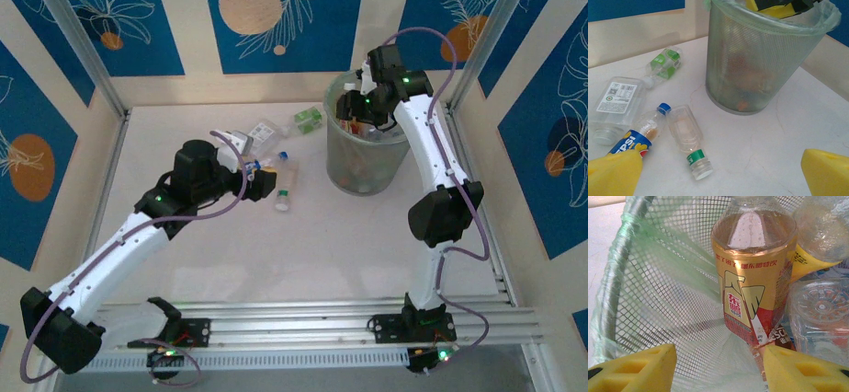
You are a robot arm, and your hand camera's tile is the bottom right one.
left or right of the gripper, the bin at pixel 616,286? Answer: left
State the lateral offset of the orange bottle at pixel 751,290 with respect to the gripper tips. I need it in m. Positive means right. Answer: +0.023
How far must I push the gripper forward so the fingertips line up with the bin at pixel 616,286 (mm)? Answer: 24
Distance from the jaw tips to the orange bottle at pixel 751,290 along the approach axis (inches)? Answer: 1.6
